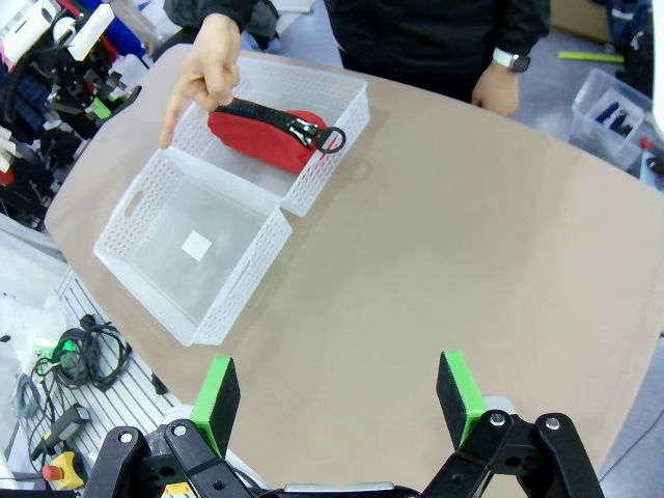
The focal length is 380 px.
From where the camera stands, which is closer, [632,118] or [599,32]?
[632,118]

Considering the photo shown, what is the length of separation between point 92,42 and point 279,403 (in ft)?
1.65

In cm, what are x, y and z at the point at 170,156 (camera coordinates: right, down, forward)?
(-27.6, -17.0, 58.8)

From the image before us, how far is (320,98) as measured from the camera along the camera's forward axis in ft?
1.88

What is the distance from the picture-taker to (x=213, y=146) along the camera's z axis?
643 millimetres

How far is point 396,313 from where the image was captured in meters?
0.44

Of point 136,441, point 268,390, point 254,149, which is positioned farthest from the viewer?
point 254,149

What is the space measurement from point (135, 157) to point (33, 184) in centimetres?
243.1

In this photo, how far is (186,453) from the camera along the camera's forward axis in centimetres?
8.3

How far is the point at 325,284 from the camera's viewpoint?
484mm

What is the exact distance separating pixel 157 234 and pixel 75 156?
2.78 meters

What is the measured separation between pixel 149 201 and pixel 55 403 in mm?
608

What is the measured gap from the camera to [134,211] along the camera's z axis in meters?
0.59

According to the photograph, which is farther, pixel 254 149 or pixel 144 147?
pixel 144 147

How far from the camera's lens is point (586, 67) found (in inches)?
57.84

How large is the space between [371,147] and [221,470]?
1.685ft

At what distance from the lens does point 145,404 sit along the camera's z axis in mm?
656

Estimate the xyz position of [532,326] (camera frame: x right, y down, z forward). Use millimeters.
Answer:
(230, 81, 387)

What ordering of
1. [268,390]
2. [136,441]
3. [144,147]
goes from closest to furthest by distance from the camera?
[136,441]
[268,390]
[144,147]

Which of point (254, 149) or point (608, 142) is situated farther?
point (608, 142)

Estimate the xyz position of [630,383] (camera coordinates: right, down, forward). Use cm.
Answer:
(34.6, 14.8, 32.2)

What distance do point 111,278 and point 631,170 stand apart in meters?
1.49

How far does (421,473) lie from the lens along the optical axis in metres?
0.37
